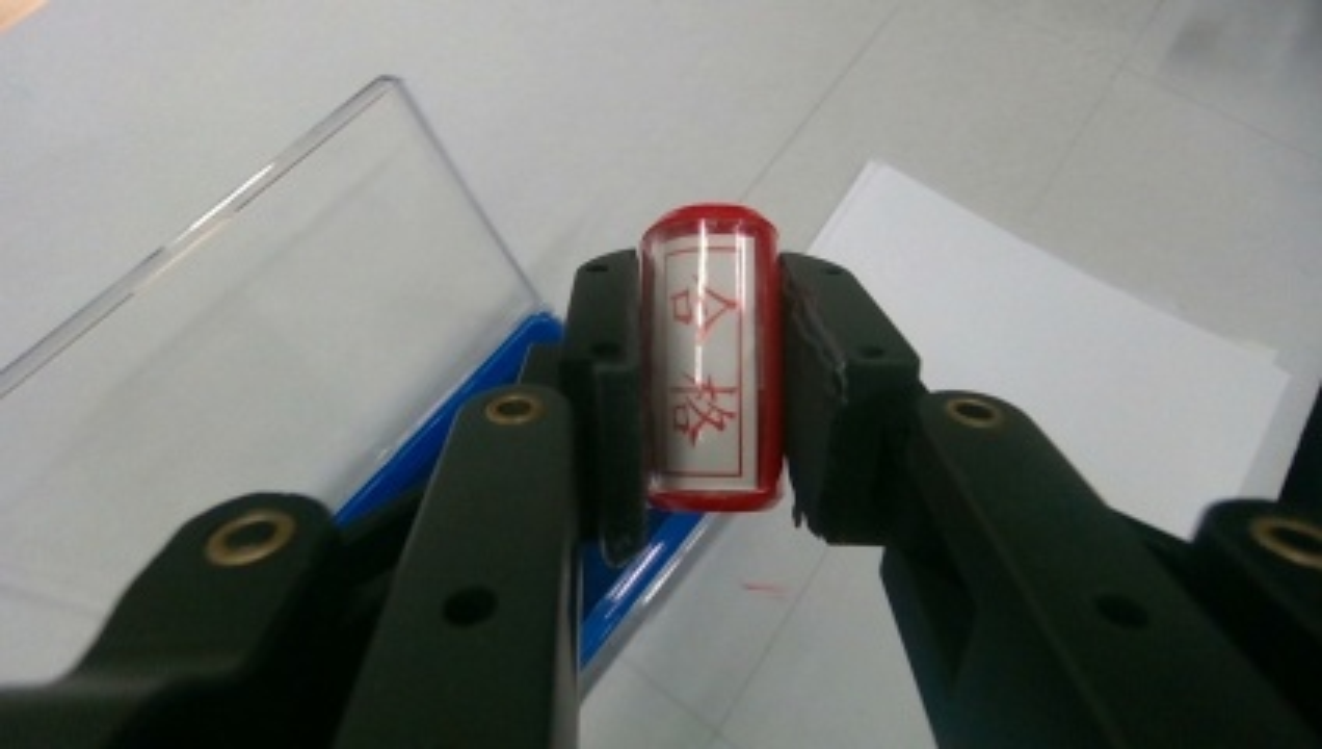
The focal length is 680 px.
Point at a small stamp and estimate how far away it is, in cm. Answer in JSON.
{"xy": [709, 376], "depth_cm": 10.1}
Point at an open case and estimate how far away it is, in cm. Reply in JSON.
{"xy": [419, 441], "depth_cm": 20.0}
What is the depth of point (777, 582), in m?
0.204
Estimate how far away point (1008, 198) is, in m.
0.255
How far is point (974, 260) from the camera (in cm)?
24.3
